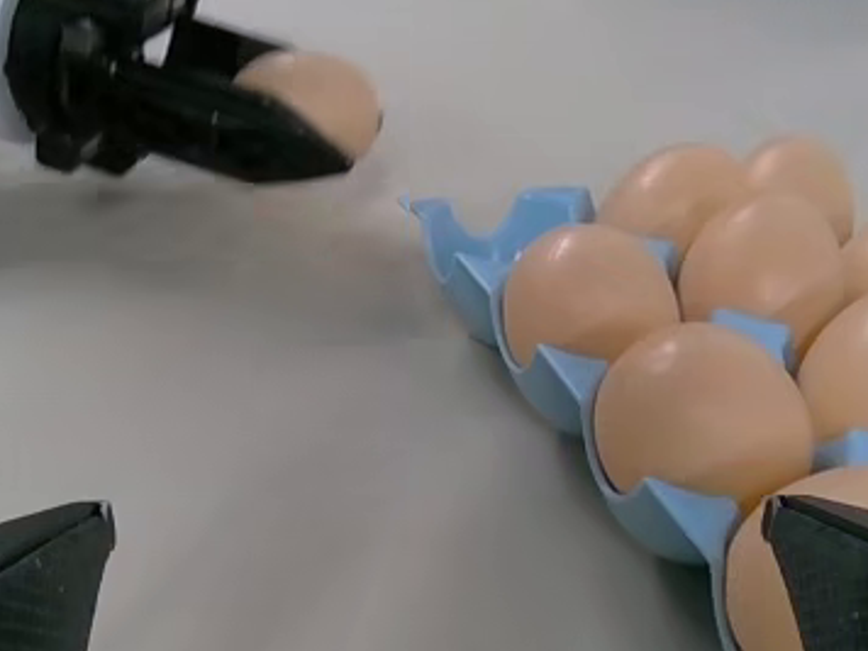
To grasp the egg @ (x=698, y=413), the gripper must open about 4.2 centimetres.
